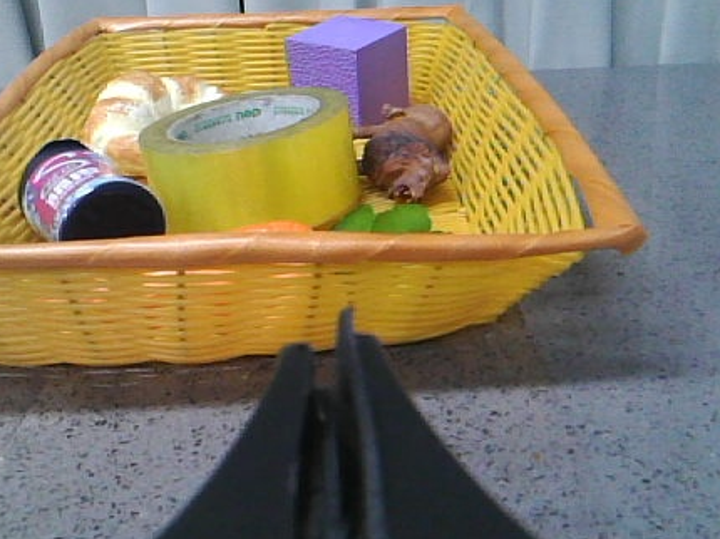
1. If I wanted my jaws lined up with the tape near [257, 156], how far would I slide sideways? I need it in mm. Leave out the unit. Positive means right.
-33
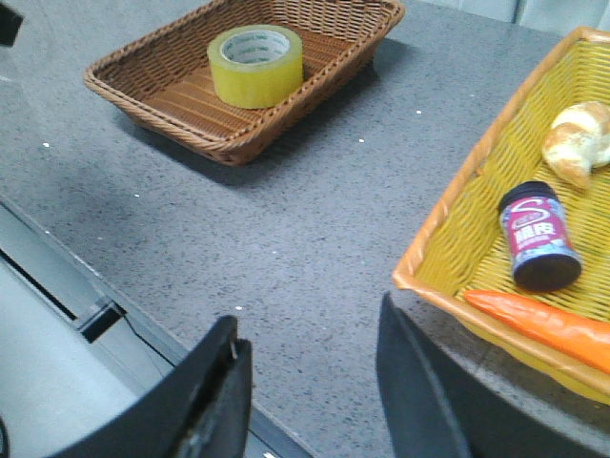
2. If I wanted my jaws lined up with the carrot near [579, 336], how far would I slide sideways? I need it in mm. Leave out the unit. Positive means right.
178
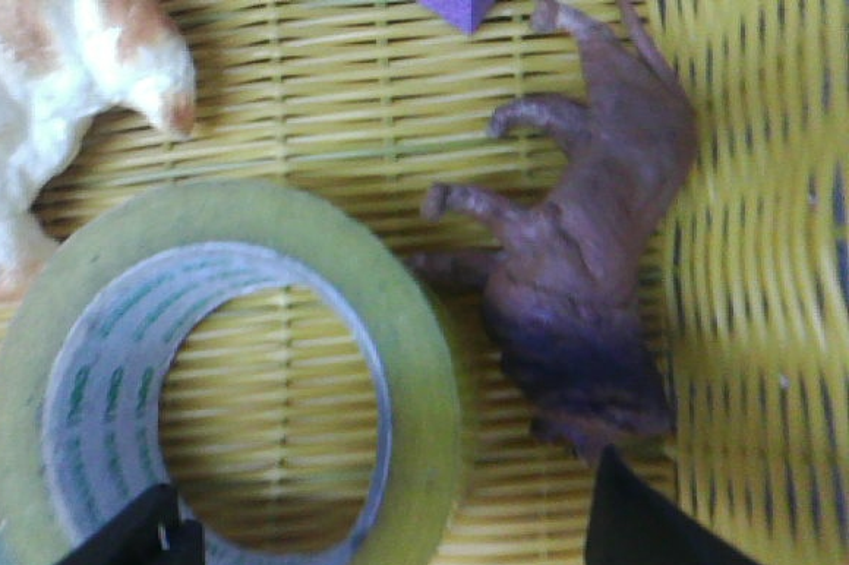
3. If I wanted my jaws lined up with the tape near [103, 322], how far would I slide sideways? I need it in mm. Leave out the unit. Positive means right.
-67
